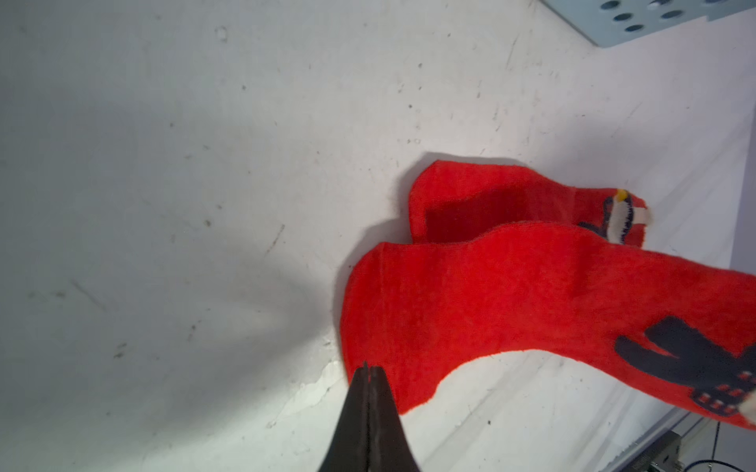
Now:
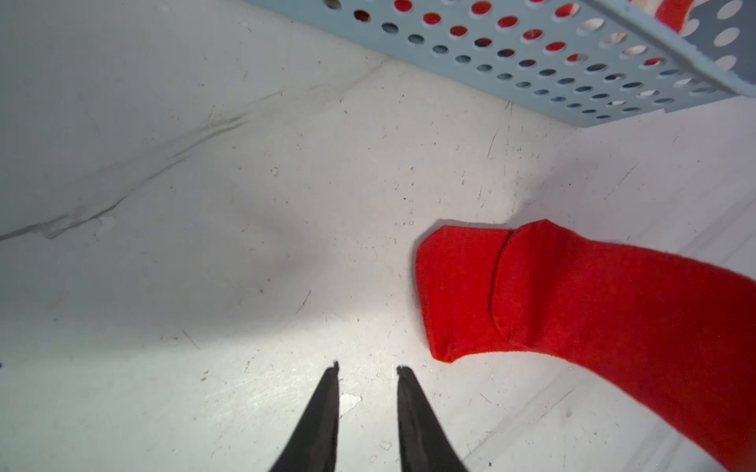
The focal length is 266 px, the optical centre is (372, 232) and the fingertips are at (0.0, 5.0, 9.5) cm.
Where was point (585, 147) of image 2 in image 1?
[602, 72]
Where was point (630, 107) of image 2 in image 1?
[673, 11]
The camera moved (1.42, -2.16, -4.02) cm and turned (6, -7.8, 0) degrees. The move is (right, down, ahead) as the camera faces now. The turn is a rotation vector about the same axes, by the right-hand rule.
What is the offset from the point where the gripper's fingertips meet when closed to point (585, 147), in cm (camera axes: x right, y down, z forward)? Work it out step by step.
In image 1: (602, 72)
Lens distortion: small
Corrected for the turn = (602, 72) rotated by (-6, 7.8, 0) degrees = (657, 89)
Disparity in x = 657 - 585 = 72 px
Pixels from centre = 657 - 372 = 285 px
Depth = (focal length · move right - pixels from centre · move ahead) / disparity = (266 · 1.42 - 285 · (-4.02)) / 72 = (377.72 - (-1145.7)) / 72 = 1523.42 / 72 = 21.2 cm
Right of the camera ≈ 17.0 cm
Down from the camera ≈ -6.4 cm
Offset = (right, down, depth) - fingertips = (17.0, -6.4, 21.2) - (0.0, 5.0, 9.5) = (17.0, -11.4, 11.7) cm
If I closed now, would that point be between the fingertips? no
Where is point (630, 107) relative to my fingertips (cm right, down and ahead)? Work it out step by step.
In image 1: (673, 11)
Lens distortion: small
Corrected for the turn = (673, 11) rotated by (-6, 7.8, 0) degrees = (738, 21)
Disparity in x = 738 - 630 = 108 px
Pixels from centre = 738 - 372 = 366 px
Depth = (focal length · move right - pixels from centre · move ahead) / disparity = (266 · 1.42 - 366 · (-4.02)) / 108 = (377.72 - (-1471.32)) / 108 = 1849.04 / 108 = 17.1 cm
Right of the camera ≈ 16.7 cm
Down from the camera ≈ -7.6 cm
Offset = (right, down, depth) - fingertips = (16.7, -7.6, 17.1) - (0.0, 5.0, 9.5) = (16.7, -12.6, 7.6) cm
If I closed now, would that point be between the fingertips? no
